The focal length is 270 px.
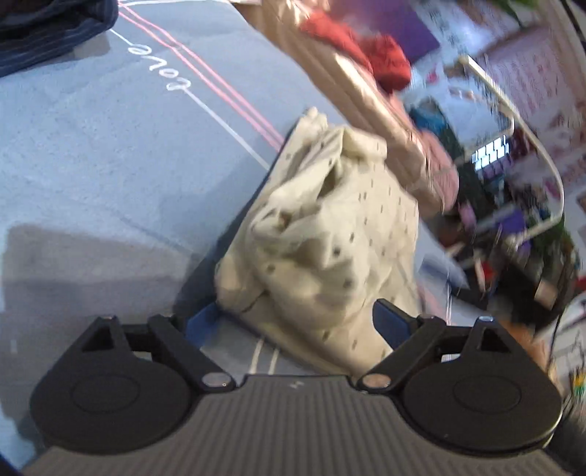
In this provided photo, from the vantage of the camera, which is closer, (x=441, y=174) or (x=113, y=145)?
(x=113, y=145)

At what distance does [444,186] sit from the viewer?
1067 mm

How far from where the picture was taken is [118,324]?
0.078 meters

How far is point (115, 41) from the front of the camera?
11.6 centimetres

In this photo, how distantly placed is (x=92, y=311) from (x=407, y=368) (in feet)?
0.351

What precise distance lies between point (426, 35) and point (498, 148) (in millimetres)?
2573

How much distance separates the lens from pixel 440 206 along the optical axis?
1114 mm

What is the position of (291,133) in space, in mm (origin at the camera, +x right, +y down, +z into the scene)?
(-4, -89, 222)

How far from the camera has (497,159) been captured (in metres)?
3.016

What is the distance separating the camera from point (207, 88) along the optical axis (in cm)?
16.7

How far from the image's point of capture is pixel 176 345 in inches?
2.88

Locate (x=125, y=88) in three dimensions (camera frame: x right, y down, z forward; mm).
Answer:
(-98, -86, 116)

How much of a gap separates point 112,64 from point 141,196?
0.314 ft

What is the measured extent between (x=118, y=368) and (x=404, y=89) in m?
1.164

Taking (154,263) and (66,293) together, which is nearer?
(66,293)

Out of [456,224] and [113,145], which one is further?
[456,224]

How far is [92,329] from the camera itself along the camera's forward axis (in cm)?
7.2

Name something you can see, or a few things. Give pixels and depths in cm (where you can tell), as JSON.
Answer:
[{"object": "tan cover", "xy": [351, 77], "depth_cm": 82.4}, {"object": "blue bedspread", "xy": [92, 154], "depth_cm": 9.4}, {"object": "small cream garment", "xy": [323, 234]}, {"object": "red cloth", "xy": [388, 62], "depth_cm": 89.5}]
